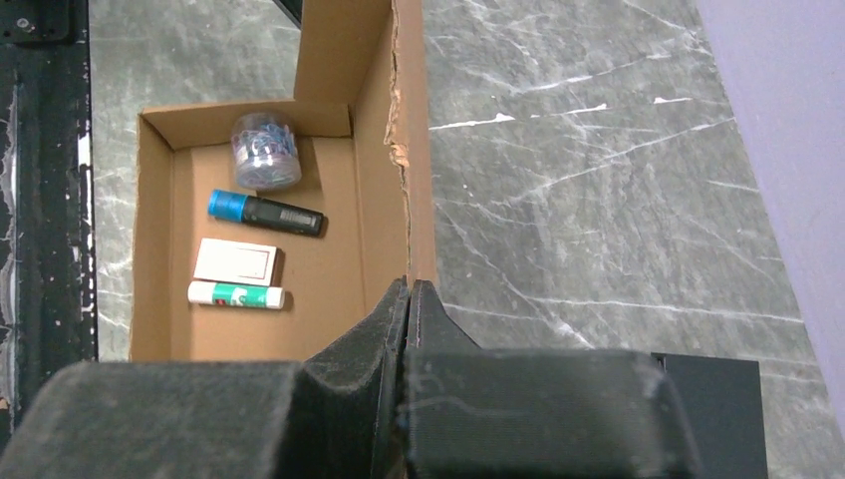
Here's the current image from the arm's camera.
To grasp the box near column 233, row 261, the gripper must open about 3.8 cm.
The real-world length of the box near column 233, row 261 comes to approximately 7.7 cm.
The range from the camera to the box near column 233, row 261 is 39.8 cm.
